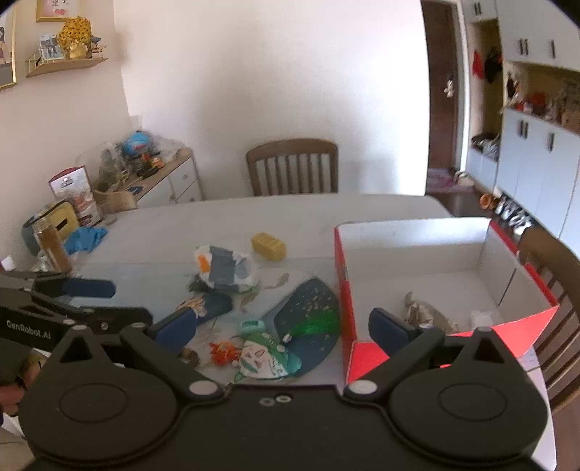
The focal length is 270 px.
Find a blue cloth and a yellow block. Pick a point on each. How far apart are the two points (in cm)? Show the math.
Blue cloth: at (85, 239), depth: about 65.4 cm
Yellow block: at (268, 246), depth: about 50.7 cm
Offset in the image plane: about 56.9 cm
Depth offset = 65.4 - 50.7 = 14.7 cm
Straight-line distance = sqrt(offset in the image plane^2 + depth offset^2) = sqrt(56.9^2 + 14.7^2) = 58.8 cm
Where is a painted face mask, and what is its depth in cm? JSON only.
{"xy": [260, 357], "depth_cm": 29.9}
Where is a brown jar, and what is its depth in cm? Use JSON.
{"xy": [52, 246], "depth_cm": 48.7}
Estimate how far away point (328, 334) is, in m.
0.36
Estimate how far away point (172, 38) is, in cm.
97.9
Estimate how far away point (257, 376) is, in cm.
28.8
